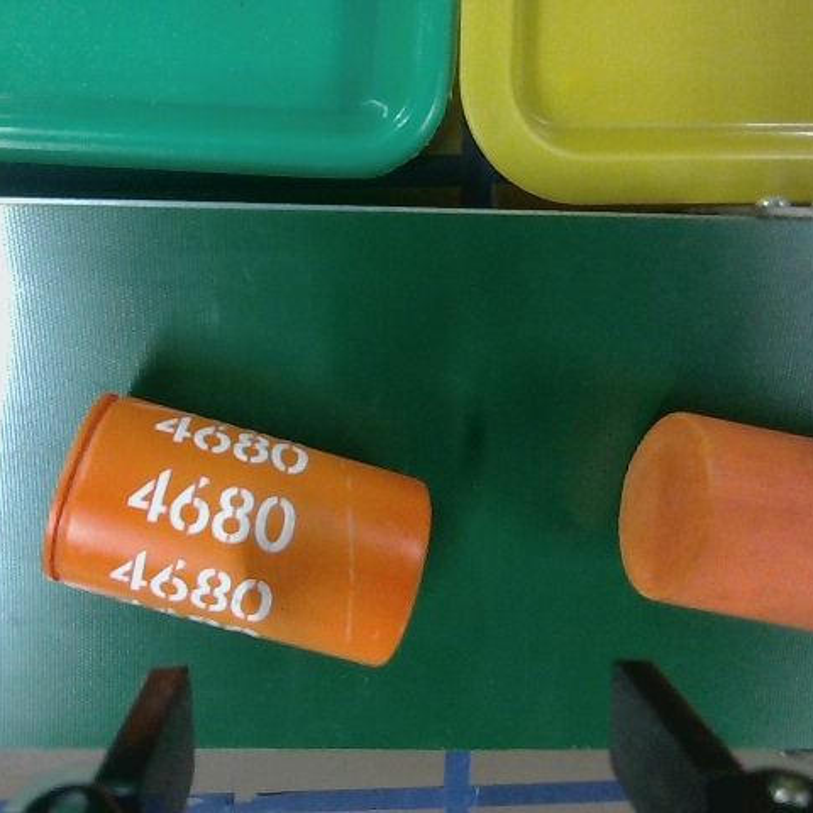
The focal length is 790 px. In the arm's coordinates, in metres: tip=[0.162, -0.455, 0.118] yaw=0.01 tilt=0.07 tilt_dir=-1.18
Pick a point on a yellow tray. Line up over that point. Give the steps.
Yellow tray: at (600, 100)
Where the gripper would land: (390, 652)
Gap right in the image ≈ 0.076 m
Gap up in the image ≈ 0.135 m
Image right, in the arm's axes = (cos(yaw), sin(yaw)) = (cos(0.01), sin(0.01)) = (1.000, 0.010)
Image up, in the arm's axes = (-sin(yaw), cos(yaw)) = (-0.010, 1.000)
Move = gap right × image right + gap up × image up = 0.076 × (1.000, 0.010) + 0.135 × (-0.010, 1.000) = (0.075, 0.136) m
New position = tip + move = (0.162, -0.455) + (0.075, 0.136) = (0.237, -0.319) m
Length of the move = √(0.075² + 0.136²) = 0.155 m
Lined up already (within 0.02 m)? 0.155 ≥ 0.02, so no
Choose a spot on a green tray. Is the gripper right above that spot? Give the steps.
Green tray: at (221, 85)
Where the gripper would land: (390, 652)
Gap right in the image ≈ -0.043 m
Gap up in the image ≈ 0.141 m
Image right, in the arm's axes = (cos(yaw), sin(yaw)) = (cos(0.01), sin(0.01)) = (1.000, 0.010)
Image up, in the arm's axes = (-sin(yaw), cos(yaw)) = (-0.010, 1.000)
Move = gap right × image right + gap up × image up = -0.043 × (1.000, 0.010) + 0.141 × (-0.010, 1.000) = (-0.044, 0.141) m
New position = tip + move = (0.162, -0.455) + (-0.044, 0.141) = (0.118, -0.314) m
Length of the move = √((-0.044)² + 0.141²) = 0.148 m
Lined up (within 0.02 m)? 0.148 ≥ 0.02, so no
